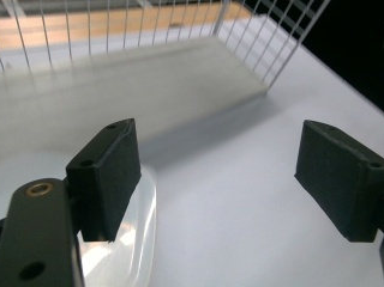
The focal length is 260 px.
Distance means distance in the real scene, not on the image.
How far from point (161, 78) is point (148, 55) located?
0.173 feet

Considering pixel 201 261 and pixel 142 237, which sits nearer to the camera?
pixel 142 237

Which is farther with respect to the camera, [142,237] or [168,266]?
[168,266]

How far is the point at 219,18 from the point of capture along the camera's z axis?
1.514 ft

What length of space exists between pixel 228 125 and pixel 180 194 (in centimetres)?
13.4

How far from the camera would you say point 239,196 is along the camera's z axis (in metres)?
0.306

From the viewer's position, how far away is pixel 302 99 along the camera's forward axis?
467 millimetres

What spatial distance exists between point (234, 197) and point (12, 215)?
262 millimetres

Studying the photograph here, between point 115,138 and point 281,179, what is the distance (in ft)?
0.962

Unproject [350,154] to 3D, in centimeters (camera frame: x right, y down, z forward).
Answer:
(4.8, 0.3, 7.7)

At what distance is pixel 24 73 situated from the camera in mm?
312

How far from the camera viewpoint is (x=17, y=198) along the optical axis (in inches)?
2.71

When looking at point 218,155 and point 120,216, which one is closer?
point 120,216

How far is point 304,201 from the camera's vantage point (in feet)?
1.081

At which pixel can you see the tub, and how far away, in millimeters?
(128,239), 184 millimeters

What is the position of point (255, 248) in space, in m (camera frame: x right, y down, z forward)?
(0.067, 0.111, 0.273)

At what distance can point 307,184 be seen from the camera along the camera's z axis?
10.0 cm

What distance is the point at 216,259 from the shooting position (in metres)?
0.255
